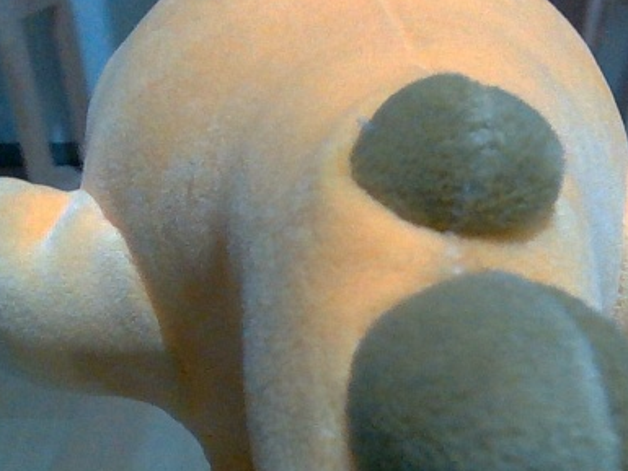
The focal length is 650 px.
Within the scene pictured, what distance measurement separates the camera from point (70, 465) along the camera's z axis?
787 mm

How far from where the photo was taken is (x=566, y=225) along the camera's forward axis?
6.9cm

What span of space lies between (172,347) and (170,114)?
0.130 ft

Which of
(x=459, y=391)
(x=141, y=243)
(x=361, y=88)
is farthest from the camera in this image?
(x=141, y=243)

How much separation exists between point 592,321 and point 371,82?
3.8 cm

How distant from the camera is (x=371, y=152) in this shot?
6.6cm

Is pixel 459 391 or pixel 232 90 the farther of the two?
pixel 232 90

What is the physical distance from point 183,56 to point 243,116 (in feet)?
0.070

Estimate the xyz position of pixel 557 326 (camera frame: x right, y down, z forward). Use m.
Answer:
(0.023, 0.009, 0.060)

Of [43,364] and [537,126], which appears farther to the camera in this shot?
[43,364]

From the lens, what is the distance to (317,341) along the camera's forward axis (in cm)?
6.3

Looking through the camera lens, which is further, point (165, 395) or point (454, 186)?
point (165, 395)

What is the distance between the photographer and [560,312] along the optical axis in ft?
0.200

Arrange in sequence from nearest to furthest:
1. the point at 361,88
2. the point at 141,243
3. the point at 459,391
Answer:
the point at 459,391 < the point at 361,88 < the point at 141,243

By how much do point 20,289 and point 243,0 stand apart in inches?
2.43

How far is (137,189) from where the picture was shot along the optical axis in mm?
108

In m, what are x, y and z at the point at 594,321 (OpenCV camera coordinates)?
(0.027, 0.008, 0.061)

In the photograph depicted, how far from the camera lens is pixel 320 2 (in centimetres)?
10.5

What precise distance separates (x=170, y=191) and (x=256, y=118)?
0.069 feet

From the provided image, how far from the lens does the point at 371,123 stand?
0.068 metres

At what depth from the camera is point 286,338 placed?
0.065m

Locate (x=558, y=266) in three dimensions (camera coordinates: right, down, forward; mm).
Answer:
(26, 3, 67)

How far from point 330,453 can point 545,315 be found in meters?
0.024
